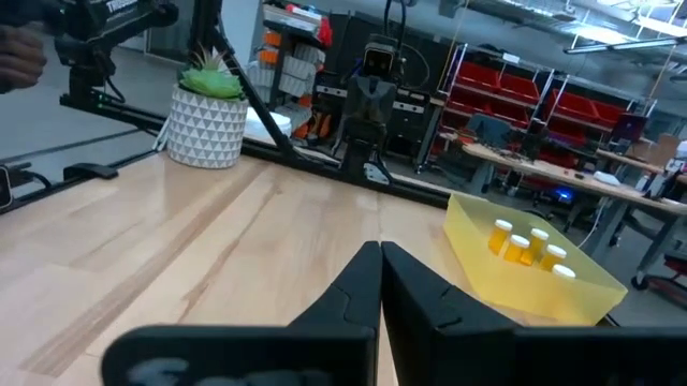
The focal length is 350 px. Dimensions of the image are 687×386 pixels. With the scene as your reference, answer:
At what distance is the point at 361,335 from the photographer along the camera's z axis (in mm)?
35

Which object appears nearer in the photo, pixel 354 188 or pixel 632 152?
pixel 354 188

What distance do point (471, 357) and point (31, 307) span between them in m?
0.348

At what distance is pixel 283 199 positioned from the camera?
0.588m

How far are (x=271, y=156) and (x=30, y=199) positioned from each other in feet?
1.366

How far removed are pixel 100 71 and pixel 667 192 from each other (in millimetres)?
3667

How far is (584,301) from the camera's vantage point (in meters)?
0.441

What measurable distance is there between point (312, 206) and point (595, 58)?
5508 mm

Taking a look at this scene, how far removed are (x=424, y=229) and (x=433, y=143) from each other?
3.563 metres

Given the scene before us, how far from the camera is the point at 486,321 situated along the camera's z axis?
0.059 metres

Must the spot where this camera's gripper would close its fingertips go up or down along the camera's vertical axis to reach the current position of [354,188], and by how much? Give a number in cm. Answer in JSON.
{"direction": "up", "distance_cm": 3.3}

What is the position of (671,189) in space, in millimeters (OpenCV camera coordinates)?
(2572, -46, 2718)

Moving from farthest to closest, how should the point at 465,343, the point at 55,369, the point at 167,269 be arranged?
the point at 167,269, the point at 55,369, the point at 465,343

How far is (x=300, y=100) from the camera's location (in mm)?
2976

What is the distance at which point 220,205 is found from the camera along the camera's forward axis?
0.507m

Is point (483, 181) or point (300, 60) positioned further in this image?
point (483, 181)

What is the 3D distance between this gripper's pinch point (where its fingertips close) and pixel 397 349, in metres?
0.031

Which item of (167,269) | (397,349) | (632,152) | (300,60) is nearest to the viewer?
(397,349)

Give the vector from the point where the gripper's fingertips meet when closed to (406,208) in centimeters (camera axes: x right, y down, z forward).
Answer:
(11.4, 0.9, 60.2)

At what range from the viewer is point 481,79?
4333 millimetres

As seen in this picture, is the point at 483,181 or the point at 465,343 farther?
the point at 483,181

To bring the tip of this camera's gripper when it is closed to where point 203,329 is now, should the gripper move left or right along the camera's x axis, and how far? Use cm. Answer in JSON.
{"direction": "left", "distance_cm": 2.5}

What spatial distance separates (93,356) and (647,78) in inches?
240.90

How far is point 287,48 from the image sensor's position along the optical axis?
107.61 inches

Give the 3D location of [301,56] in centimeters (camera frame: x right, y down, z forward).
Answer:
(-36.1, -114.0, 285.1)

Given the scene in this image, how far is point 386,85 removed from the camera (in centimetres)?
51.7

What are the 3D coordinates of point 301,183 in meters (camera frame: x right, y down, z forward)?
(-0.085, -0.022, 0.676)
